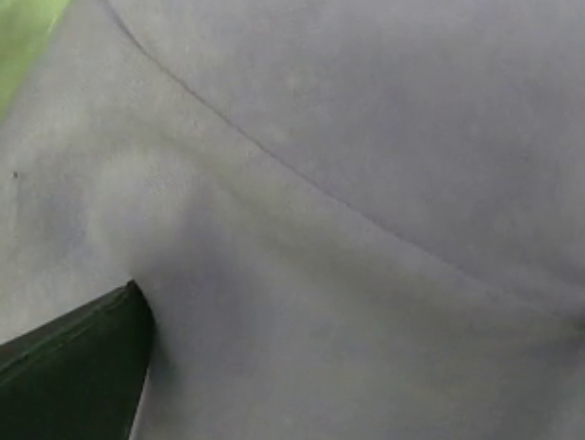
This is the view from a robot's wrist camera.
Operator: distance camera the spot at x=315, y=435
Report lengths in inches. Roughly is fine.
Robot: 6
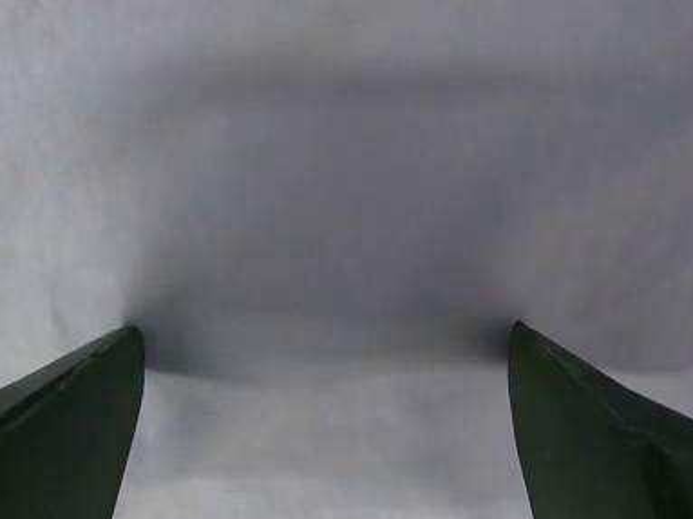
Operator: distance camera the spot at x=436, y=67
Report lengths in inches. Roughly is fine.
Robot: 5
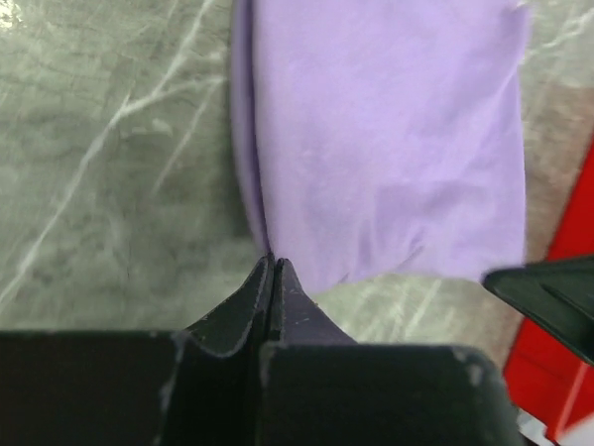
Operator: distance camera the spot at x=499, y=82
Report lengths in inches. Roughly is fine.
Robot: 11
